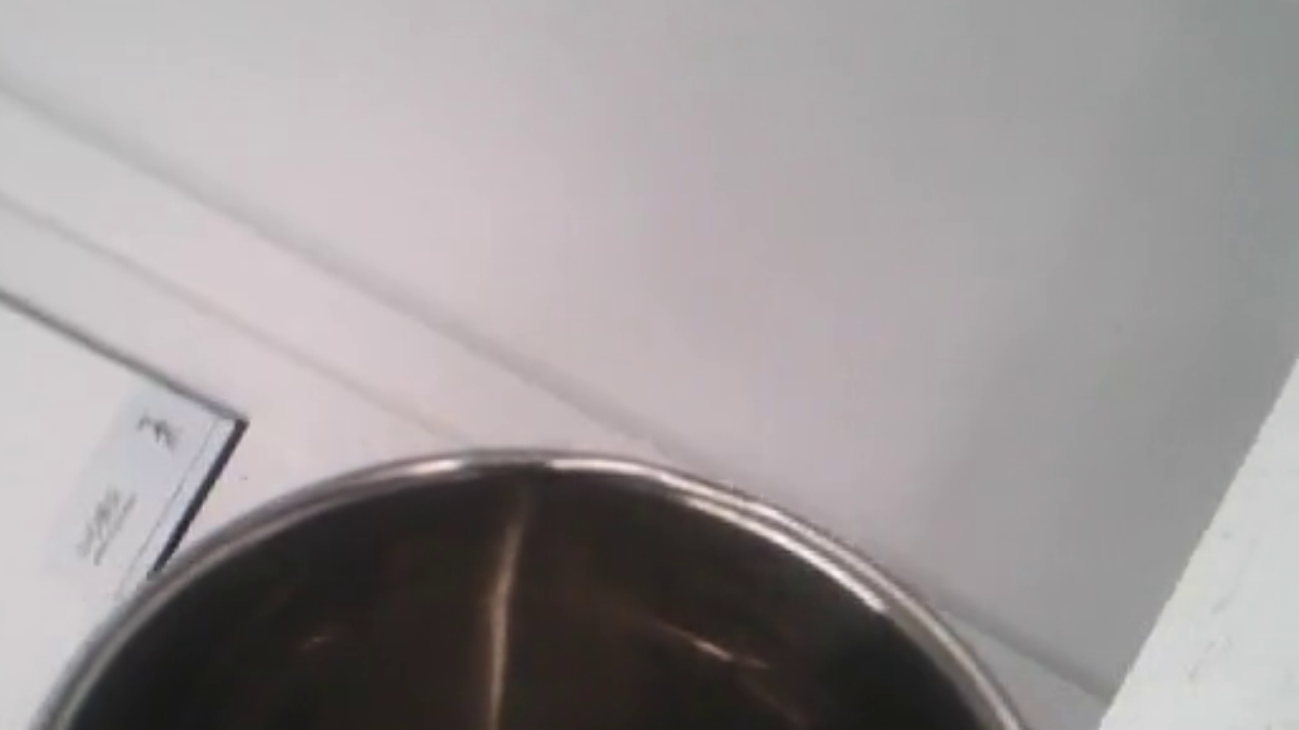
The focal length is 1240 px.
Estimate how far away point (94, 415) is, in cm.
81.6
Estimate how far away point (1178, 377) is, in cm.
94.8
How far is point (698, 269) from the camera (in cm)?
88.6
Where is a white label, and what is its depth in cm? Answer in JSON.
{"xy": [150, 468], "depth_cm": 82.3}
